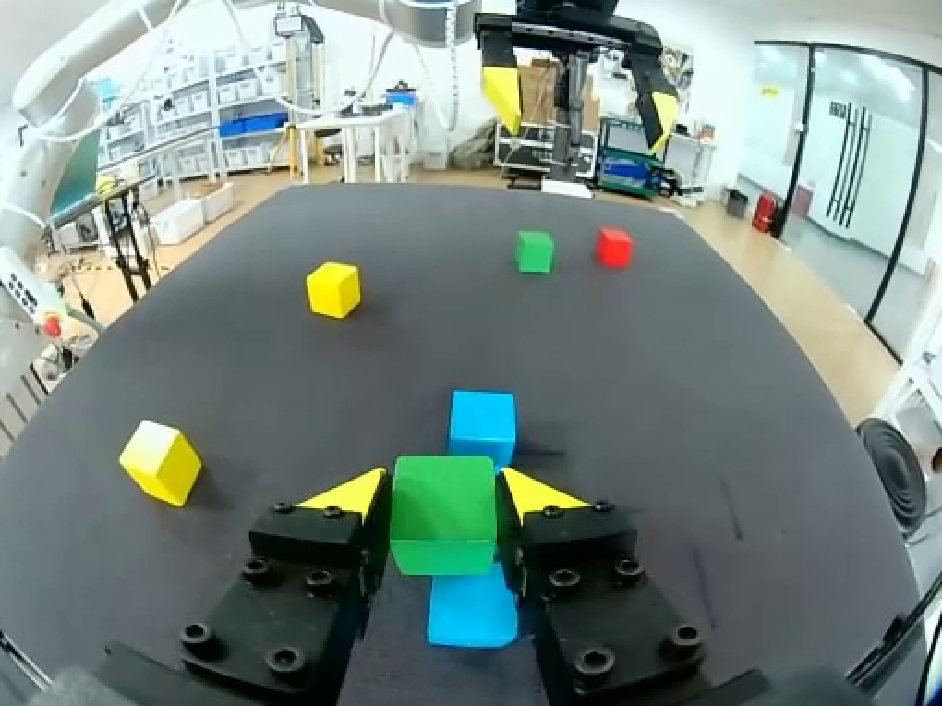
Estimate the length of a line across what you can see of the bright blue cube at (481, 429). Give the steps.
True size ≈ 3.0 cm
Edge pixels: (449, 429), (516, 429)
Size in the image = 516 − 449 = 67 px
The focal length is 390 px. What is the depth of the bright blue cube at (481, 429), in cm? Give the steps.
Distance = focal length × true size ÷ size in the image = 390 × 3.0 ÷ 67 = 17.5 cm
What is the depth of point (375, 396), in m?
0.227
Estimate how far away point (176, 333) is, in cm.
26.5
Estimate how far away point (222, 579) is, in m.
0.124
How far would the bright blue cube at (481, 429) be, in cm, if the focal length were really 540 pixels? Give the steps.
Distance = focal length × true size ÷ size in the image = 540 × 3.0 ÷ 67 = 24.2 cm
